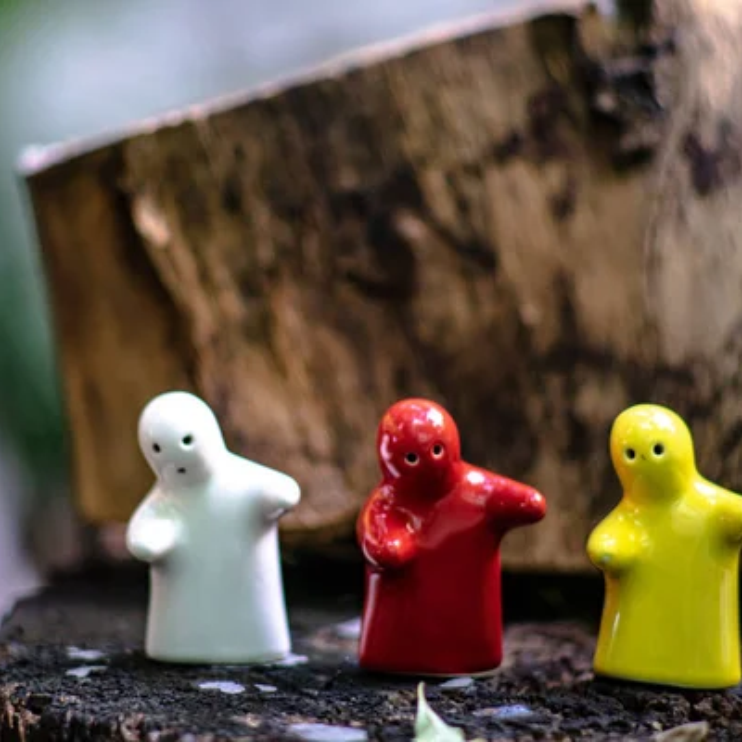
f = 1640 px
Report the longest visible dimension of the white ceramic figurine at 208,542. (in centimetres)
8.6 cm.
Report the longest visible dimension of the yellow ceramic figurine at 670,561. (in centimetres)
8.2 cm.
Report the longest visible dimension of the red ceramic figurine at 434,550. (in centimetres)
8.1 cm.
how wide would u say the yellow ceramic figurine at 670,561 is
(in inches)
1.6 in.
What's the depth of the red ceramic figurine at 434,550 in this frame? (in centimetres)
49.7 cm.
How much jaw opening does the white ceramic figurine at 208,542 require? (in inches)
2.1 in.
